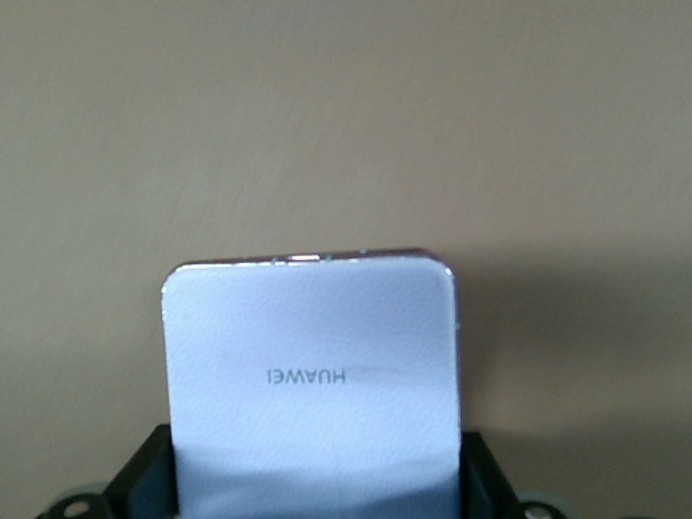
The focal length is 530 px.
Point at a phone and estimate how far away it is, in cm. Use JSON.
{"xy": [312, 361], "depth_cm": 13.2}
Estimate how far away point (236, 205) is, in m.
0.160
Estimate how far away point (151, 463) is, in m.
0.129
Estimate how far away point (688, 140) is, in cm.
14.8
